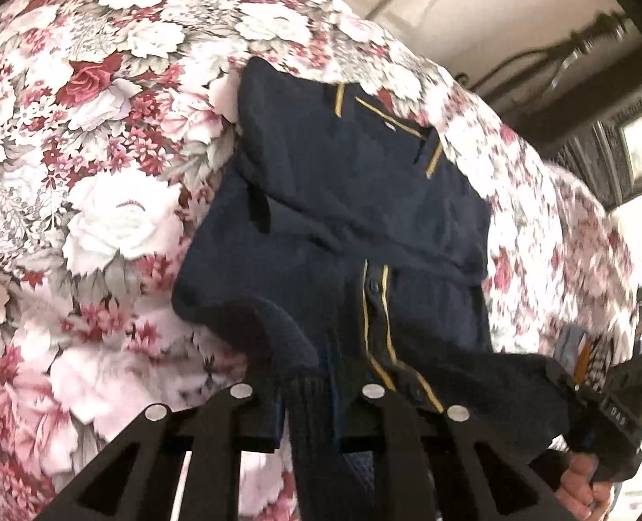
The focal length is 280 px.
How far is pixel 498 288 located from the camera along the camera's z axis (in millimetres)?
337

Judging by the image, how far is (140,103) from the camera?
6.69 inches

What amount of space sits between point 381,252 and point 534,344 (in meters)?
0.376

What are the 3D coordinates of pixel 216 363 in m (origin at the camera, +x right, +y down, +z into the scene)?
(-0.069, 0.068, 0.164)

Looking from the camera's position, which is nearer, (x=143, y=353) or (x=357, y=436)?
(x=357, y=436)

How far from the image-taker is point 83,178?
141 mm

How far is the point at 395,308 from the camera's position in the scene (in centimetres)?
24.0

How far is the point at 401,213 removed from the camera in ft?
0.882

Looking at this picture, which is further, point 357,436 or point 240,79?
point 240,79

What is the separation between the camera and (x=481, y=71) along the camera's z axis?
0.633 metres

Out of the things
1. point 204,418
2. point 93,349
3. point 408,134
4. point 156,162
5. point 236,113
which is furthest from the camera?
point 408,134

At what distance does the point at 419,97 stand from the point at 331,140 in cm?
19.8

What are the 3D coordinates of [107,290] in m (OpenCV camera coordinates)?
(-0.139, 0.018, 0.139)

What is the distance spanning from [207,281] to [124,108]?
0.570ft

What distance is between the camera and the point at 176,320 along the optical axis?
0.524 ft

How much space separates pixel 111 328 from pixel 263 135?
0.179 metres

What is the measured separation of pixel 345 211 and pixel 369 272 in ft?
0.188

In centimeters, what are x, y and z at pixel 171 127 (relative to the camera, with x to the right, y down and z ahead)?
(-12.1, -11.2, 18.5)

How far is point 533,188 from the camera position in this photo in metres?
0.460

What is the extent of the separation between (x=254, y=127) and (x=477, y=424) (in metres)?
0.225

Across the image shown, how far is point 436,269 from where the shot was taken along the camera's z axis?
280 mm

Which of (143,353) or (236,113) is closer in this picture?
(143,353)

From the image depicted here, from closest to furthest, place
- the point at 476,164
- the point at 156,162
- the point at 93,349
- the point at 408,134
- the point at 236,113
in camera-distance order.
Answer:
the point at 93,349, the point at 156,162, the point at 236,113, the point at 408,134, the point at 476,164
